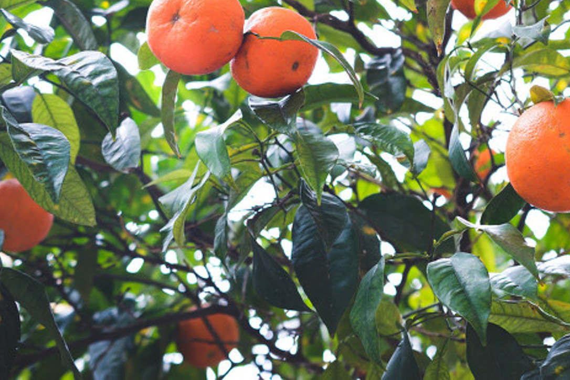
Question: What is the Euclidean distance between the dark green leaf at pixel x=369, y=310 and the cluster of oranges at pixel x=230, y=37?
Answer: 8.1 inches

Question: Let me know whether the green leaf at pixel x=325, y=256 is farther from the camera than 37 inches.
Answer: No

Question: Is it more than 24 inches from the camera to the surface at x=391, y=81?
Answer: Yes

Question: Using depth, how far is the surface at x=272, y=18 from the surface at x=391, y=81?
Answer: 7.5 inches

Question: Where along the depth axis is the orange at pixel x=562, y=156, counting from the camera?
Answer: 27.2 inches

